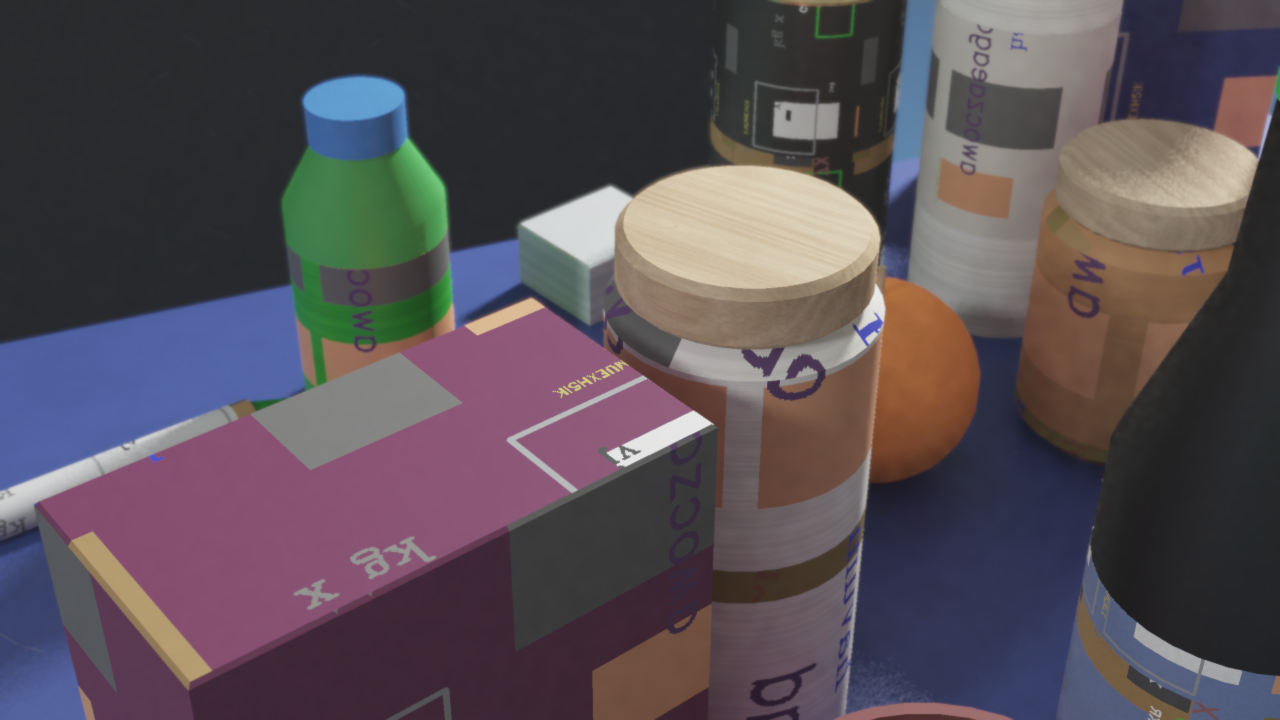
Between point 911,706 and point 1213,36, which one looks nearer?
point 911,706

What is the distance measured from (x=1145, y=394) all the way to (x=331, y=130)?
27.4cm

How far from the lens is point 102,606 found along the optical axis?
0.287 metres

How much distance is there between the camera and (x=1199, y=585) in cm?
30.6

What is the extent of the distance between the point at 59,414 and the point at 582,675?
0.307 m

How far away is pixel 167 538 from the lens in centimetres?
29.1

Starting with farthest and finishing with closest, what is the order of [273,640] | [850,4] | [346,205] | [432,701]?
[850,4]
[346,205]
[432,701]
[273,640]

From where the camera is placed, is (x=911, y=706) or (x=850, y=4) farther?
(x=850, y=4)

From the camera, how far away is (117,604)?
0.279 metres

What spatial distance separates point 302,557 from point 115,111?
72.4 cm

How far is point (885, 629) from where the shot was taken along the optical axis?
0.486m

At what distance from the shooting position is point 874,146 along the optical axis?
59.8 cm

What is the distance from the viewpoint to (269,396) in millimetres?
579

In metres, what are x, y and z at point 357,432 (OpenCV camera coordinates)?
(-0.052, 0.013, 0.316)

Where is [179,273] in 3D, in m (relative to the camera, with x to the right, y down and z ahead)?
(-0.272, -0.051, 1.019)

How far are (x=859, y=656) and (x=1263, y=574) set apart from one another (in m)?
0.190

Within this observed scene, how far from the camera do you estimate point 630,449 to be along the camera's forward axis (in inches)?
12.30

